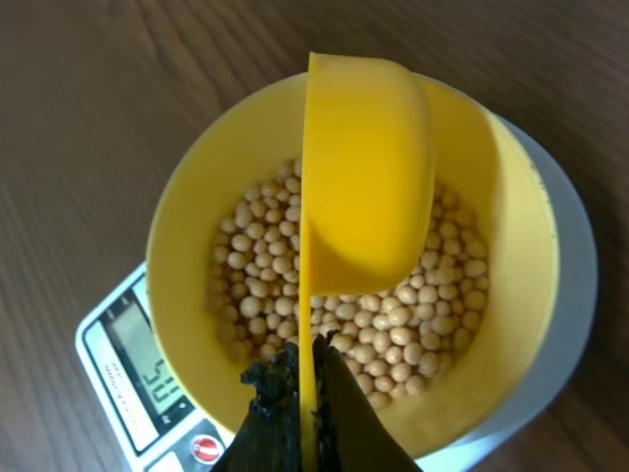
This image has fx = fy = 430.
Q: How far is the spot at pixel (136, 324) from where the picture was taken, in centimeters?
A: Roughly 19.9 cm
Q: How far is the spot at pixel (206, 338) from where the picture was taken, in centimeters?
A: Roughly 14.3 cm
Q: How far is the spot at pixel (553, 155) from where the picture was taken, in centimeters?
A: Roughly 20.1 cm
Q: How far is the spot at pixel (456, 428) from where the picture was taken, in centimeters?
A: Roughly 10.5 cm
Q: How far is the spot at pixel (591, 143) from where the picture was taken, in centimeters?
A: Roughly 19.9 cm
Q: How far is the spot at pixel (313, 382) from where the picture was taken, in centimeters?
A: Roughly 7.1 cm
